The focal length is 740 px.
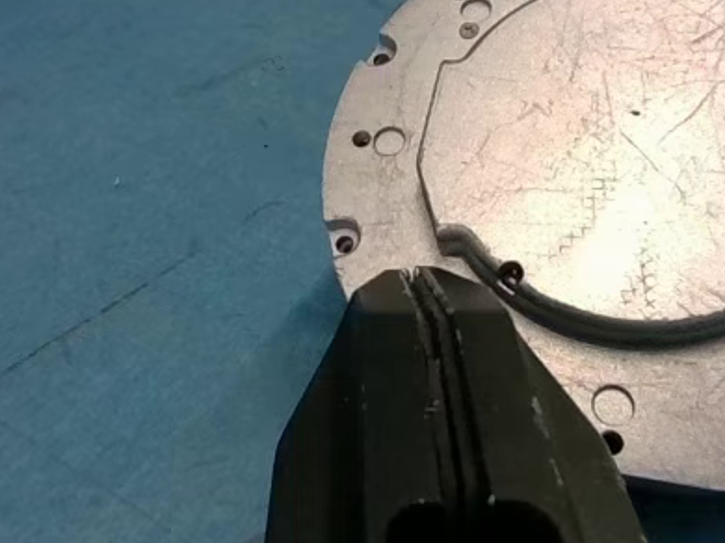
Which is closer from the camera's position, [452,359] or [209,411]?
[452,359]

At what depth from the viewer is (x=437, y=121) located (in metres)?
0.120

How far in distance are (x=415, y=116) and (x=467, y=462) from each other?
7.2cm

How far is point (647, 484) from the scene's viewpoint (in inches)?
3.82

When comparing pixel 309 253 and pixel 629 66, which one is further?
pixel 309 253

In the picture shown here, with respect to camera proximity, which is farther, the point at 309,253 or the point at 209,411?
the point at 309,253

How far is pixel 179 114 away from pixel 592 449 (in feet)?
0.498

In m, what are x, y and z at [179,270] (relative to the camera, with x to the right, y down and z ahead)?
(-0.038, 0.000, 0.150)

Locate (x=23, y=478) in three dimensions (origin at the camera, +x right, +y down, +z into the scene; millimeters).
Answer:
(-55, 33, 118)

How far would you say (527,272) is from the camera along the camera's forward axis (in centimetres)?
10.5

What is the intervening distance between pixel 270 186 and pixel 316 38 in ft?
0.240

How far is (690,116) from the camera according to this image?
0.362ft

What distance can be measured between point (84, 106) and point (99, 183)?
0.117ft

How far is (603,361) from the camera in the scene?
0.101 m

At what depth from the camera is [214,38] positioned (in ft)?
0.724

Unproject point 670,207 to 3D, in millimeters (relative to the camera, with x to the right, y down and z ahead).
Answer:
(44, -9, 105)

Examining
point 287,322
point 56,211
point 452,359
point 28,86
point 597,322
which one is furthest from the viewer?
point 28,86

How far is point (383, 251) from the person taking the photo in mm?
115

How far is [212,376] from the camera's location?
132 millimetres

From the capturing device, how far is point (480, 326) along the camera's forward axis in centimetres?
8.3

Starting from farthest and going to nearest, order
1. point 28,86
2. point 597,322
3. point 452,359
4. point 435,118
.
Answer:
1. point 28,86
2. point 435,118
3. point 597,322
4. point 452,359

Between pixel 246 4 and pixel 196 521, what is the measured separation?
17.7cm

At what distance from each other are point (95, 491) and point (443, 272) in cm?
6.5
